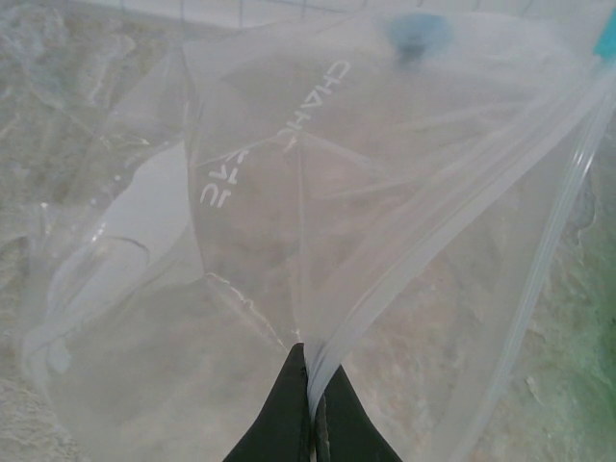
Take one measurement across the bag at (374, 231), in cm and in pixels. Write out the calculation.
Physical span ~ 52.0 cm
Opposite edges: (42, 230), (559, 233)
Apparent span = sqrt((559 - 42)**2 + (233 - 230)**2) = 517 px
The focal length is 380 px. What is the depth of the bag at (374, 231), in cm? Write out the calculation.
Depth = focal length * physical span / apparent span = 380 * 52.0 / 517 = 38.2 cm
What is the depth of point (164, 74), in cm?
42.4
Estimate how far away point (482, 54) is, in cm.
48.3
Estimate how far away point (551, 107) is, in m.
0.485
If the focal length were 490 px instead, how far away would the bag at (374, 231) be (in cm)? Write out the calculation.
Depth = focal length * physical span / apparent span = 490 * 52.0 / 517 = 49.3 cm
